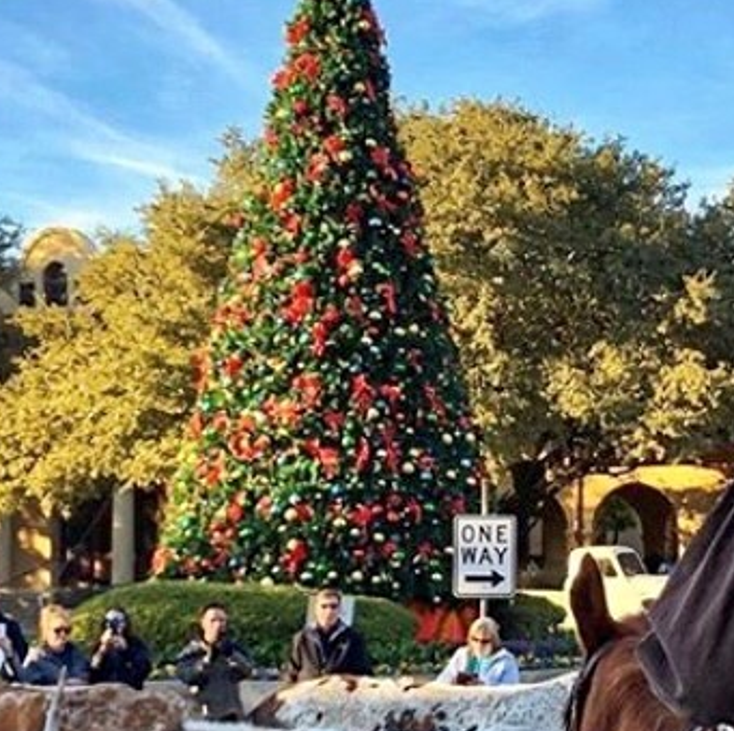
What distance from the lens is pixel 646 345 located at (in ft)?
123

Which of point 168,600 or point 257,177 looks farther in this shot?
point 257,177

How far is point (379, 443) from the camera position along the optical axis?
938 inches

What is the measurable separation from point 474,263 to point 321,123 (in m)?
13.2

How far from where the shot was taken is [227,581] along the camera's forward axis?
2341 cm

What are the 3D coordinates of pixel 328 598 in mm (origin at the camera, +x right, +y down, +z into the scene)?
(-311, 1867, 14315)

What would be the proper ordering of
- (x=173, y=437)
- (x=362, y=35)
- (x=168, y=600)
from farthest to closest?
(x=173, y=437), (x=362, y=35), (x=168, y=600)

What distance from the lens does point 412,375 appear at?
80.9ft

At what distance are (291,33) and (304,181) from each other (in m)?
2.19

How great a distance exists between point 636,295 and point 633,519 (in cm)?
1174

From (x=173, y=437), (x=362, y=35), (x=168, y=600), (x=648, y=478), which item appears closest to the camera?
(x=168, y=600)

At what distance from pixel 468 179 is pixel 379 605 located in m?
17.9

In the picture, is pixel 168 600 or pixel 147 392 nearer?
pixel 168 600

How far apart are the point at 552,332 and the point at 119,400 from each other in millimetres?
9847

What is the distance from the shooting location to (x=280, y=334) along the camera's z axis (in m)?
24.5

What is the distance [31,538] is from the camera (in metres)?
44.0

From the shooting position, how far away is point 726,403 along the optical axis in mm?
36728

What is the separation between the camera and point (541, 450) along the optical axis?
3898 centimetres

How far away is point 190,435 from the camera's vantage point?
2573 cm

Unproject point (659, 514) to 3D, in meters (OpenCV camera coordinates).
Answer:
(7.86, 4.01, 48.00)

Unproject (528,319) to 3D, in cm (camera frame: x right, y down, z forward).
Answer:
(343, -97, 3834)

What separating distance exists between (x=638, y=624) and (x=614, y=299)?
3510 cm

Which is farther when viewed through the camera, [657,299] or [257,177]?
[657,299]
